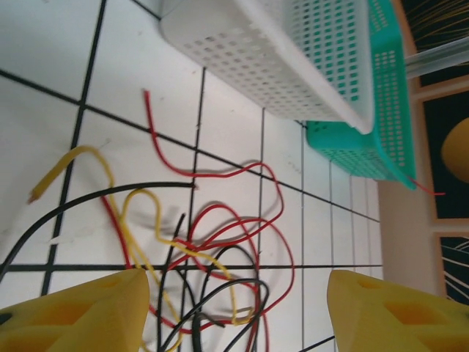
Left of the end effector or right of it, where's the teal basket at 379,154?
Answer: right
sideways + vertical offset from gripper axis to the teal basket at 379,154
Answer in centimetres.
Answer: right by 17.5 cm and down by 5.8 cm
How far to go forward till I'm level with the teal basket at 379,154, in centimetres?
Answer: 25.7 cm
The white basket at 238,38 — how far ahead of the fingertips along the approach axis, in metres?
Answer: 0.156 m
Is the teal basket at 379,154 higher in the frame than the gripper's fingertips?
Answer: yes
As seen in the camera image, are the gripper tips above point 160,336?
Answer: yes
